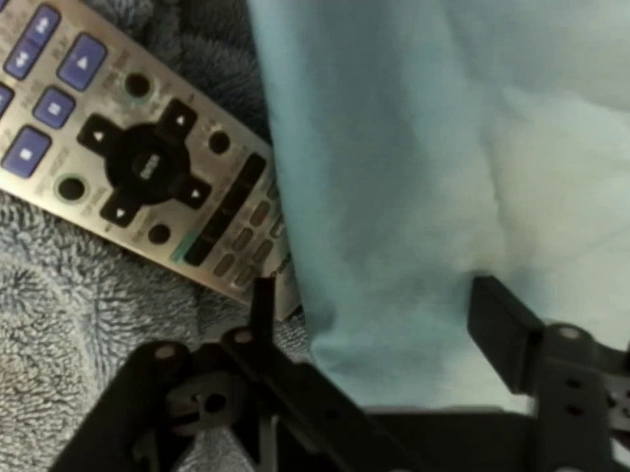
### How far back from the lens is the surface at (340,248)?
16.1cm

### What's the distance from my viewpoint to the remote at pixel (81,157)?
12.1cm

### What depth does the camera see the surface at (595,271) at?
18.9cm

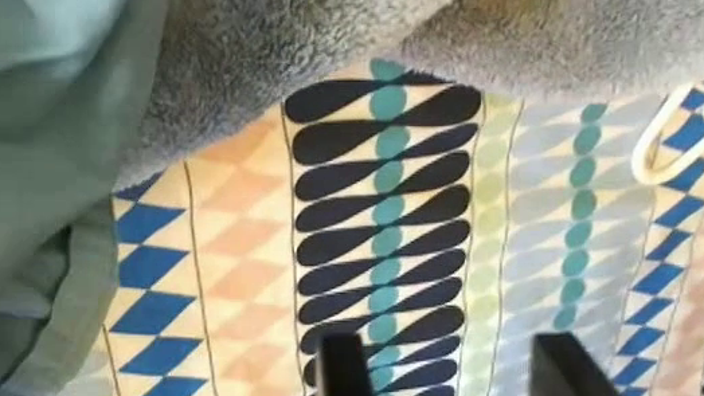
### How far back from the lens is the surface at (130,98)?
30.4cm

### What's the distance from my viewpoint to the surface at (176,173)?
40.5cm

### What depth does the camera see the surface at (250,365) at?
48.7cm

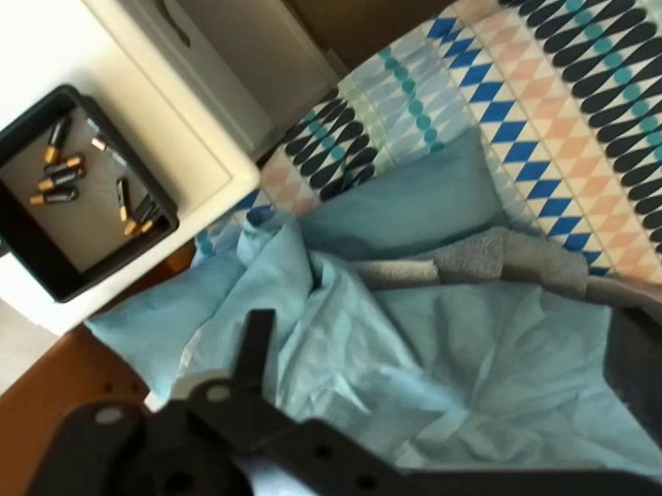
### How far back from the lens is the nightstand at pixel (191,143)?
61.4cm

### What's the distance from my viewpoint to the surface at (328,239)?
61.6cm

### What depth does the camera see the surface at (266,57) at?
110.3cm

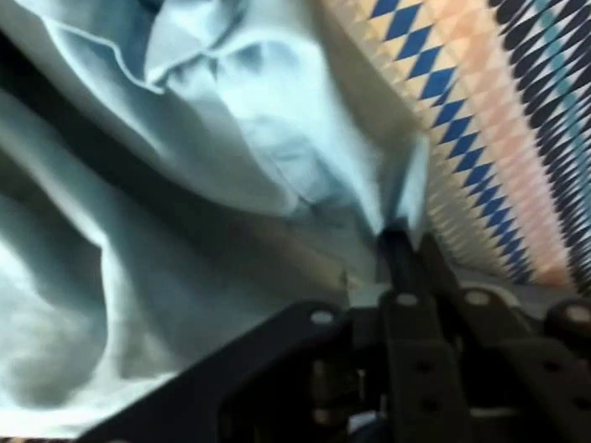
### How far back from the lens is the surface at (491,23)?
53.7cm

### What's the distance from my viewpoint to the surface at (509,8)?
53.5cm

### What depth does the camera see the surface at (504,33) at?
55.2cm

